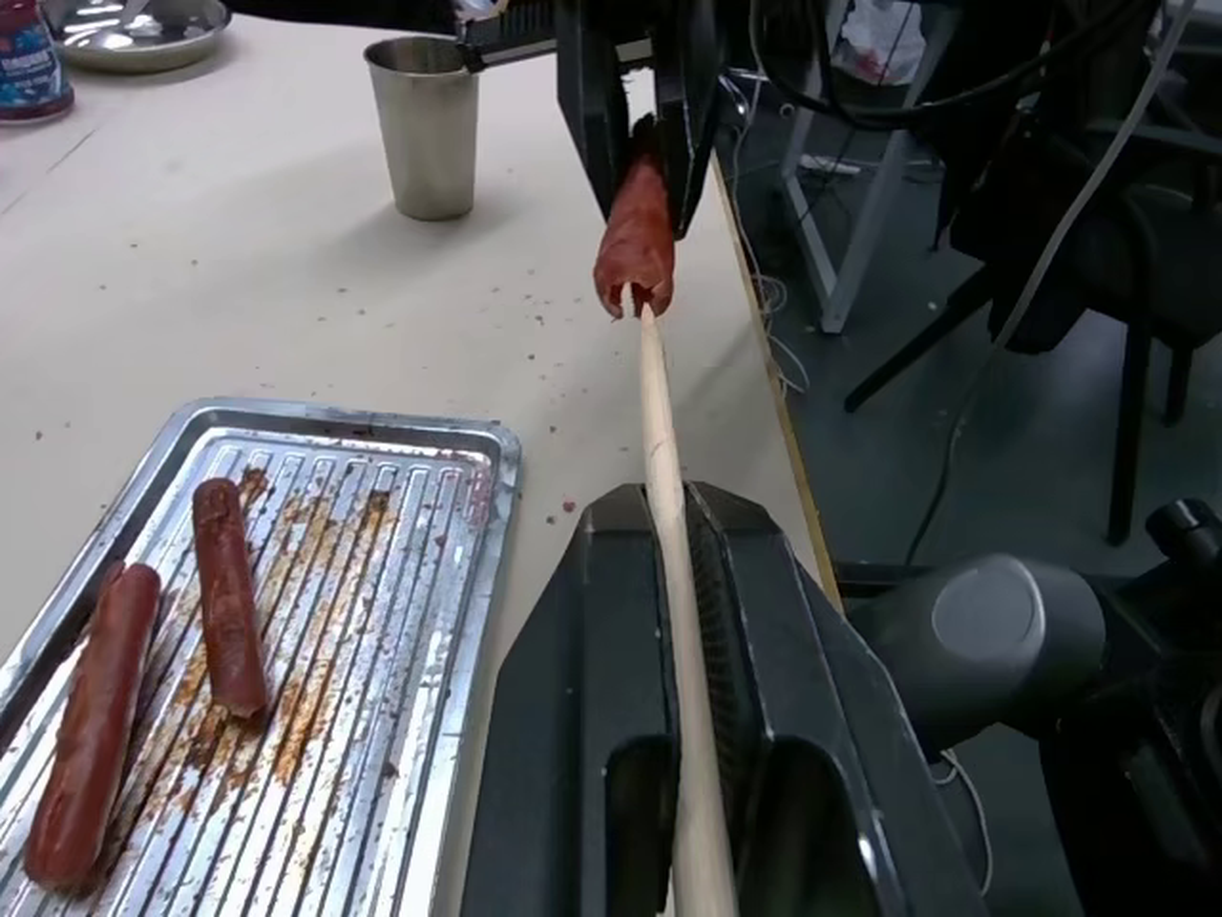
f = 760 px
Would the cup have to move leftward in the picture to reach its centre? No.
After a horizontal flip of this frame, like a selfie preview, where would the cup appear: left or right? Right.
